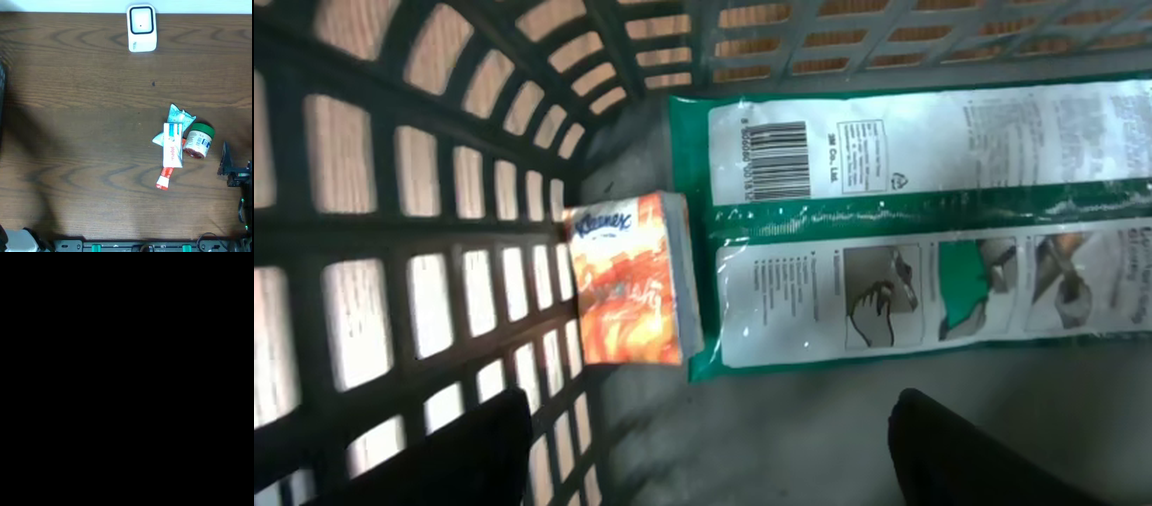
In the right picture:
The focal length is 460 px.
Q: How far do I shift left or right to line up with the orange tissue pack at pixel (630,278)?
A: left: 3.2 cm
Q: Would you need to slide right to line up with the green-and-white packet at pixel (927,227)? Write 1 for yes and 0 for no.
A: 1
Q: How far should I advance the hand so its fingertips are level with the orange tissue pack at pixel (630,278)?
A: 10.1 cm
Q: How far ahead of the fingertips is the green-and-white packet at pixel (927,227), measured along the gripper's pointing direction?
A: 13.8 cm
